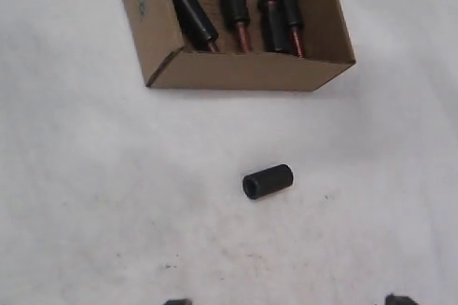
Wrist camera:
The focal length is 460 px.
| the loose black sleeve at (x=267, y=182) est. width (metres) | 0.016 |
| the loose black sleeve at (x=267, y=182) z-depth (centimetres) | 30.9 |
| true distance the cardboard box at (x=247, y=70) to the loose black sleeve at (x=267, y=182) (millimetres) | 74 |
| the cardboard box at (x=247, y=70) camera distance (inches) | 11.8 |
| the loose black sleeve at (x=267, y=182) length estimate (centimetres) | 3.7 |
